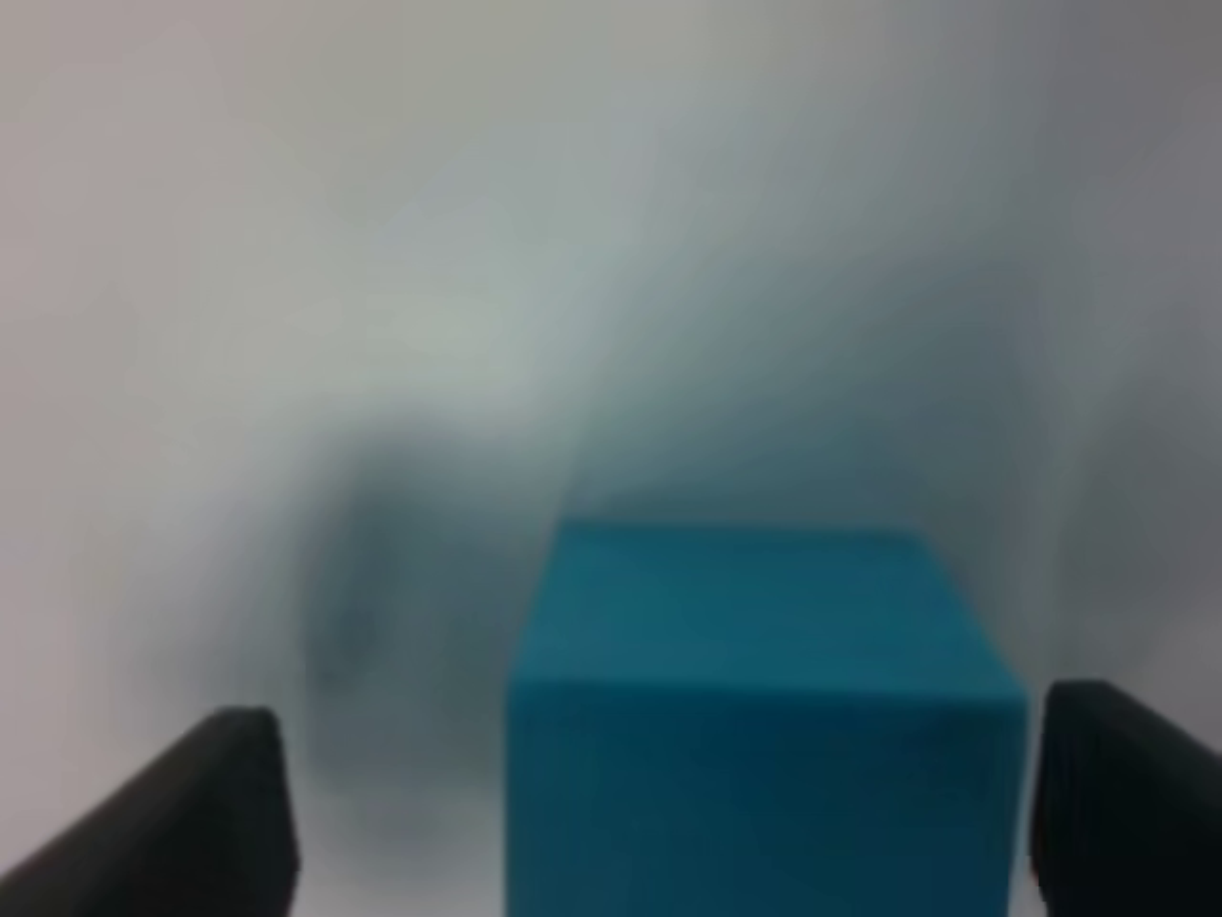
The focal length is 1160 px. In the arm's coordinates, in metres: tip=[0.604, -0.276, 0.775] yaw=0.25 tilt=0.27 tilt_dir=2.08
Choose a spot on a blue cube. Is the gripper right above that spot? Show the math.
Blue cube: pixel (764, 725)
Spot straight below the gripper: (639, 749)
Error right in the picture ≈ 0.011 m
Error up in the picture ≈ 0.011 m
Picture right, in the arm's axes = (cos(yaw), sin(yaw)) = (cos(0.25), sin(0.25)) = (0.969, 0.247)
Picture up, in the arm's axes = (-sin(yaw), cos(yaw)) = (-0.247, 0.969)
Move = error right · picture right + error up · picture up = 0.011 · (0.969, 0.247) + 0.011 · (-0.247, 0.969) = (0.008, 0.013) m
Target = tip + move = (0.604, -0.276) + (0.008, 0.013) = (0.612, -0.263) m
Length of the move = √(0.008² + 0.013²) = 0.015 m
Lined up (within 0.02 m)? 0.015 < 0.02, so yes
